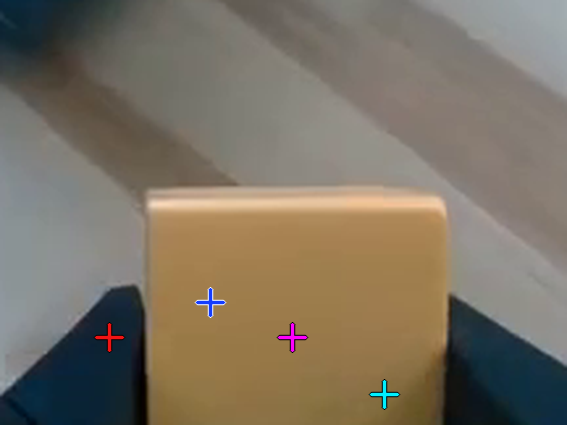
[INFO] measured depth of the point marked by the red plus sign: 89 millimetres
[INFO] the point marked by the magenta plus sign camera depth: 85 millimetres
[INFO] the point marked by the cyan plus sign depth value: 86 millimetres
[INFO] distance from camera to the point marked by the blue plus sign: 85 millimetres
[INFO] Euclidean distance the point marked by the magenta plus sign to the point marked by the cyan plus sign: 11 millimetres
